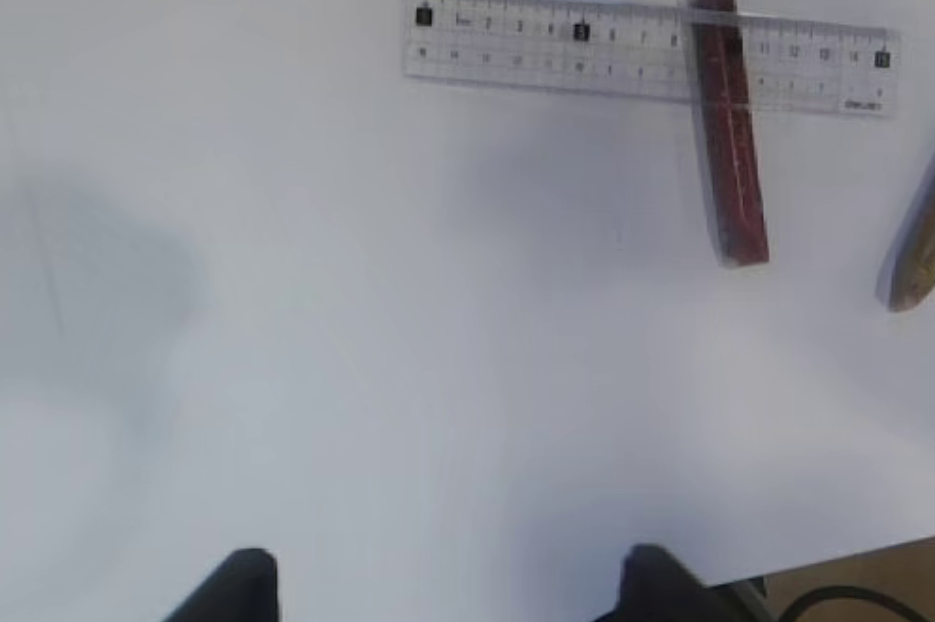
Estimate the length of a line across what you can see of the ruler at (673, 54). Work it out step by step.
Actual size ≈ 16.3 cm
Opposite edges: (406, 29), (898, 76)
Apparent size = √((898 − 406)² + (76 − 29)²) = 494 px
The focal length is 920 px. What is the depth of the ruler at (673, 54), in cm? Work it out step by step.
Distance = focal length × actual size / apparent size = 920 × 16.3 / 494 = 30.4 cm
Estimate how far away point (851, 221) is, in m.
0.333
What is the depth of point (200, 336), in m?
0.286
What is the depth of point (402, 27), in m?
0.295
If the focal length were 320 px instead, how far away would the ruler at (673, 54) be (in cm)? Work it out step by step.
Distance = focal length × actual size / apparent size = 320 × 16.3 / 494 = 10.6 cm
